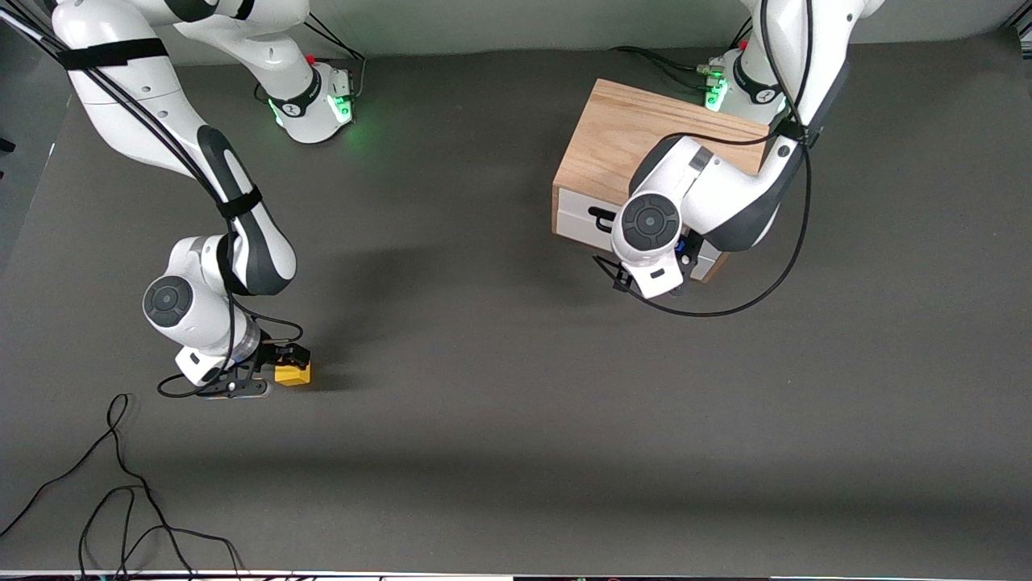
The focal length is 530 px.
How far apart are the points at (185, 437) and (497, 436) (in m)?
0.611
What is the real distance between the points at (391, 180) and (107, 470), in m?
0.812
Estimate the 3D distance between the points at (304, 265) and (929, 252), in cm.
133.0
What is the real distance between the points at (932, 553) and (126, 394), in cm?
154.0
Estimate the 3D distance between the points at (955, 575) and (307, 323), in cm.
127.5
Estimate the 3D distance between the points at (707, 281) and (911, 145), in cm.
60.2
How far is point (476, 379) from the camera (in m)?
1.053
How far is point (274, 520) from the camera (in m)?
0.974
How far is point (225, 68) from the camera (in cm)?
136.0
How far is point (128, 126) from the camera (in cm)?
64.0
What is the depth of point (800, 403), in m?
1.005
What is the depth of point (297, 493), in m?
0.988
